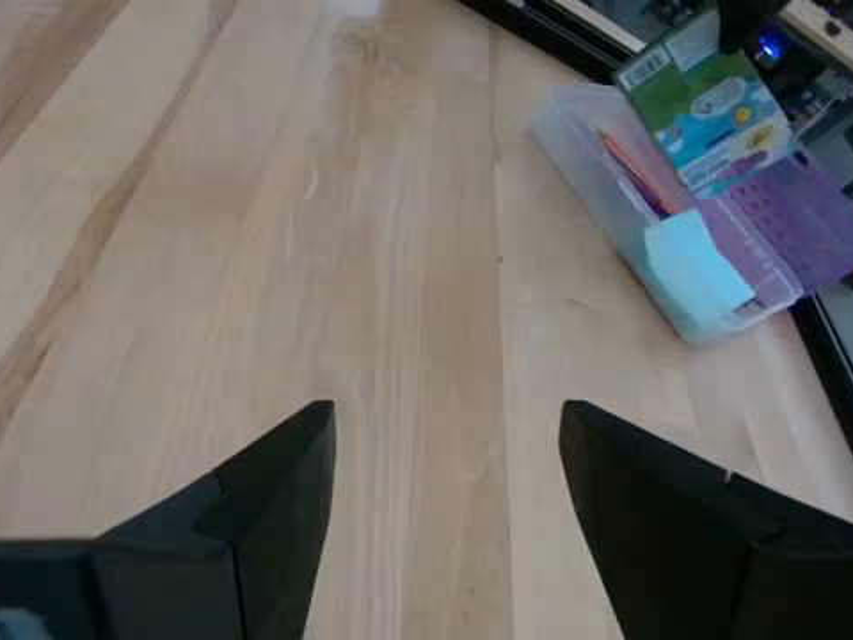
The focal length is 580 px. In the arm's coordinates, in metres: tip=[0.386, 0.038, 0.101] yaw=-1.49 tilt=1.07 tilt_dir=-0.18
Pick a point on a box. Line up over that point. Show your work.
Box: pixel (702, 100)
Going straight down, the gripper lands at: (275, 566)
Error right in the image ≈ 0.227 m
Error up in the image ≈ 0.303 m
Image right, in the arm's axes = (cos(yaw), sin(yaw)) = (cos(-1.49), sin(-1.49)) = (0.081, -0.997)
Image up, in the arm's axes = (-sin(yaw), cos(yaw)) = (0.997, 0.081)
Move = error right · image right + error up · image up = 0.227 · (0.081, -0.997) + 0.303 · (0.997, 0.081) = (0.320, -0.202) m
Goal = tip + move = (0.386, 0.038) + (0.320, -0.202) = (0.706, -0.164) m
Length of the move = √(0.320² + (-0.202)²) = 0.378 m
Already lined up (within 0.02 m)? 0.378 ≥ 0.02, so no
